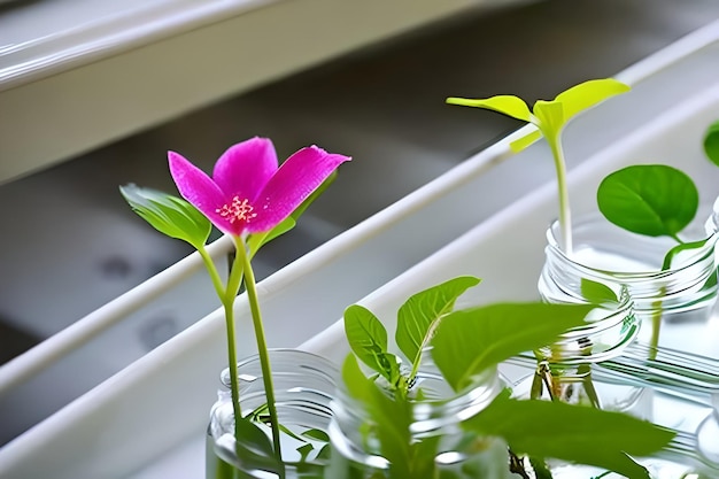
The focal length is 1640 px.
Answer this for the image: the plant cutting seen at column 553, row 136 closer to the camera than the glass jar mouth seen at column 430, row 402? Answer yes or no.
no
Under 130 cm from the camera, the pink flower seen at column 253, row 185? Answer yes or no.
yes
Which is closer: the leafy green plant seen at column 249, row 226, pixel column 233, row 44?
the leafy green plant seen at column 249, row 226
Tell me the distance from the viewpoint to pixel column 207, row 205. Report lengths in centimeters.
64.1 cm
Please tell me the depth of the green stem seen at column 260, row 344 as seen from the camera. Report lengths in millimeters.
646 mm
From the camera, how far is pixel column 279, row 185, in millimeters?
648 mm
